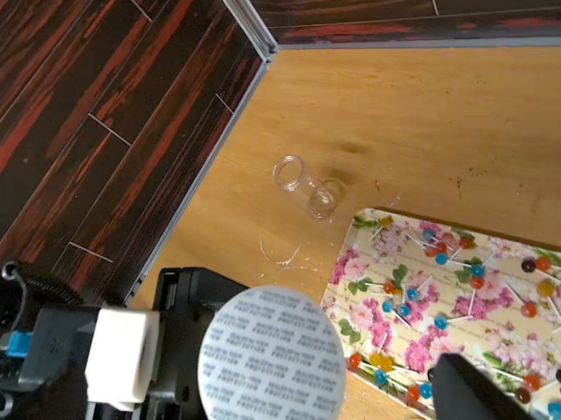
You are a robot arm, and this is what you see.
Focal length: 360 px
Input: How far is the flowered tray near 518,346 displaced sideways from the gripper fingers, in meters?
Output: 0.286 right
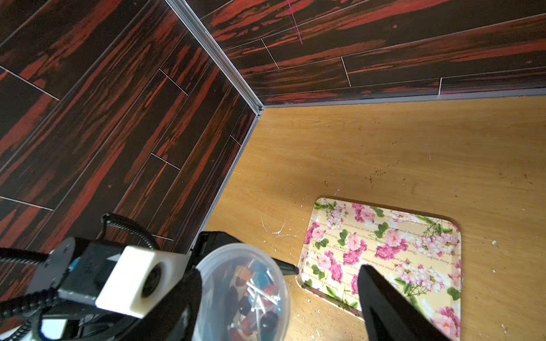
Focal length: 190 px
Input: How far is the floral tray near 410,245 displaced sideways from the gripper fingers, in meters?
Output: 0.267 right
